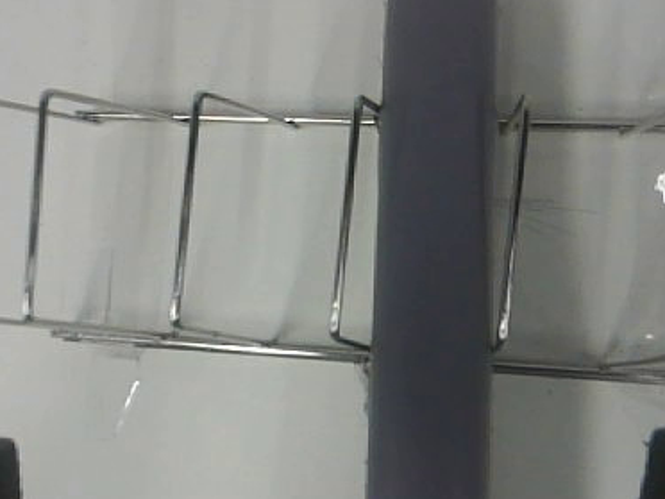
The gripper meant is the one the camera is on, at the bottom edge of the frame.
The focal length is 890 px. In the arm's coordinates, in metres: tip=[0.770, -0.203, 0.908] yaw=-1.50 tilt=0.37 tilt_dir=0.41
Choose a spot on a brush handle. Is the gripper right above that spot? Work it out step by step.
Brush handle: at (429, 313)
Going straight down, the gripper lands at: (380, 346)
Offset right in the picture ≈ 0.015 m
Offset up in the picture ≈ 0.017 m
Picture right, in the arm's axes = (cos(yaw), sin(yaw)) = (cos(-1.50), sin(-1.50)) = (0.071, -0.997)
Picture up, in the arm's axes = (-sin(yaw), cos(yaw)) = (0.997, 0.071)
Move = offset right × picture right + offset up × picture up = 0.015 × (0.071, -0.997) + 0.017 × (0.997, 0.071) = (0.018, -0.014) m
Target = tip + move = (0.770, -0.203) + (0.018, -0.014) = (0.788, -0.217) m
Length of the move = √(0.018² + (-0.014)²) = 0.023 m
Lined up (within 0.02 m)? 0.023 ≥ 0.02, so no
